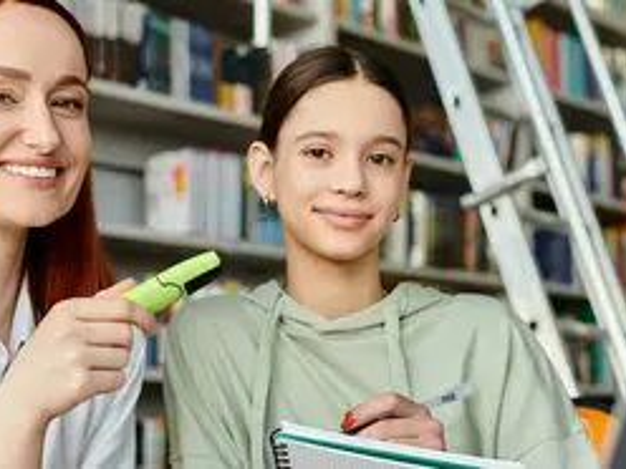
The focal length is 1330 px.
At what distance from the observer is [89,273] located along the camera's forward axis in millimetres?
1236

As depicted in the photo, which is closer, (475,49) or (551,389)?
(551,389)

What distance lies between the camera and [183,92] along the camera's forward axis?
2894mm

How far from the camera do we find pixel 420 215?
3349mm

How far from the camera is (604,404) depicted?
5.65 feet

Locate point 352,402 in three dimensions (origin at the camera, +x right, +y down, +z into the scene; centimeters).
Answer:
(4, 17, 139)

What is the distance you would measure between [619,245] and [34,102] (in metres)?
3.34

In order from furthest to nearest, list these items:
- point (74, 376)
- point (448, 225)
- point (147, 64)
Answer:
point (448, 225) > point (147, 64) > point (74, 376)

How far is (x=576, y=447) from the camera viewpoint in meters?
1.36

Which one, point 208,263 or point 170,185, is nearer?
point 208,263

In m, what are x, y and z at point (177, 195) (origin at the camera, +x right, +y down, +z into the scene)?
(-0.29, -0.08, 2.85)

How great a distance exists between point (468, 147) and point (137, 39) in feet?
2.45

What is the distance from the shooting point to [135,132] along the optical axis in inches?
124

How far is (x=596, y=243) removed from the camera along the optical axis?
2.36m

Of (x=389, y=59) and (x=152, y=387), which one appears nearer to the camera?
(x=152, y=387)

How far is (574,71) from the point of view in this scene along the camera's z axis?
4.13 m

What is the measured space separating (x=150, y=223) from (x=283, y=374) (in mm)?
1555

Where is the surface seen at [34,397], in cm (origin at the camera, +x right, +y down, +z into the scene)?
(-19, 11, 91)

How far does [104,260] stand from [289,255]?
28 centimetres

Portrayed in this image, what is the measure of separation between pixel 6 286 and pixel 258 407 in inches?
12.6

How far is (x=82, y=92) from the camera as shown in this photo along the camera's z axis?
3.67ft

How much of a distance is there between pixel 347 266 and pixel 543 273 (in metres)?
2.45

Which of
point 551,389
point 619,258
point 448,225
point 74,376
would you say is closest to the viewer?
point 74,376
